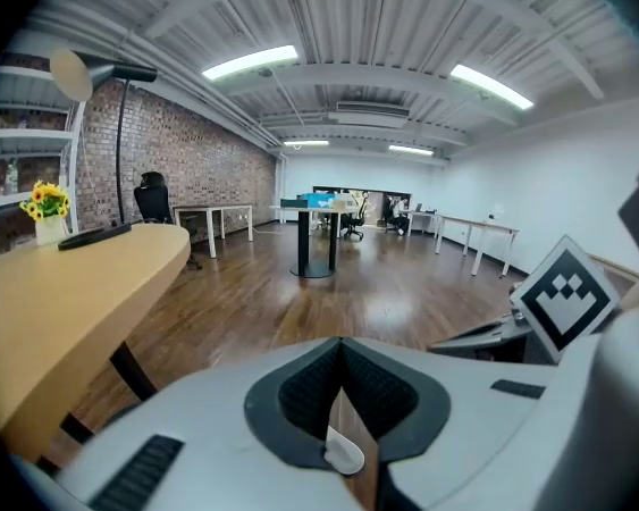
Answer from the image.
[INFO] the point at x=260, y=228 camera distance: 4.7 meters.
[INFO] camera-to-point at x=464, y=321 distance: 1.1 meters.
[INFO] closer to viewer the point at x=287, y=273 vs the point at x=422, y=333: The point at x=422, y=333.
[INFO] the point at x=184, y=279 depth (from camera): 1.6 meters.
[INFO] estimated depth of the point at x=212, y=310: 1.2 meters.
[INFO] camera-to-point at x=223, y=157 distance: 3.1 meters.
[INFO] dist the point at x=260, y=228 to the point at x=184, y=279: 3.2 meters.
